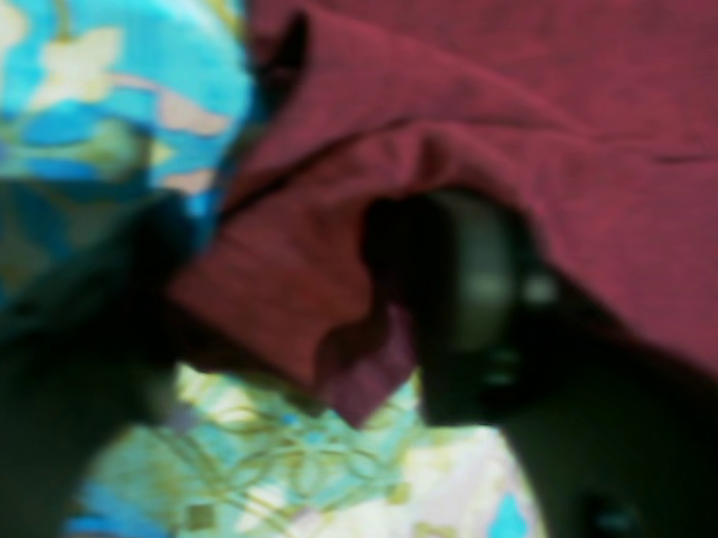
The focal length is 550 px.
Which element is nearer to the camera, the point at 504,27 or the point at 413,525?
the point at 504,27

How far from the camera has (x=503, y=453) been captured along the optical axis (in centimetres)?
14.2

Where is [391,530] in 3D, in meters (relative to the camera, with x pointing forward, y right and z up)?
(0.137, 0.008, -0.064)

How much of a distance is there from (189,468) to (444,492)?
0.063m

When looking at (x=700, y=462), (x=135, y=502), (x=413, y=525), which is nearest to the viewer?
(x=700, y=462)

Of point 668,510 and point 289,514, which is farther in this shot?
point 289,514

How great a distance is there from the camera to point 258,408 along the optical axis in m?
0.118

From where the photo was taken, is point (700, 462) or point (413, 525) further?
point (413, 525)

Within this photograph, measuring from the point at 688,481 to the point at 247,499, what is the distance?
89mm

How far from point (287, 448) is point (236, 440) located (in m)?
0.012

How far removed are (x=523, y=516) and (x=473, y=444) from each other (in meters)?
0.029

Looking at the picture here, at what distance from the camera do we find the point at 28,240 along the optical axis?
96 millimetres

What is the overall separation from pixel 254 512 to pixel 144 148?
0.266 feet

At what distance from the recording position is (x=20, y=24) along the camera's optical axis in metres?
0.086

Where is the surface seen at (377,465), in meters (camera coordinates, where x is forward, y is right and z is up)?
(0.130, 0.004, -0.046)

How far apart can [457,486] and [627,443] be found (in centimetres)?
7.9

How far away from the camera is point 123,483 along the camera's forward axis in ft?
0.376

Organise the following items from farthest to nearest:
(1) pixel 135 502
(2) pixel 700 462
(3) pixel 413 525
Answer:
(3) pixel 413 525, (1) pixel 135 502, (2) pixel 700 462

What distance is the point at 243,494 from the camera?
0.120 metres

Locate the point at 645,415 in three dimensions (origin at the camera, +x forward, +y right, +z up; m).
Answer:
(0.067, 0.033, -0.017)

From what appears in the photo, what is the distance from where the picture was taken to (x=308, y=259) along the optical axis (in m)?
0.102

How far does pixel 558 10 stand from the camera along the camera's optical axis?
121 millimetres

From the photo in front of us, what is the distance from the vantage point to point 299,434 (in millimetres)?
122
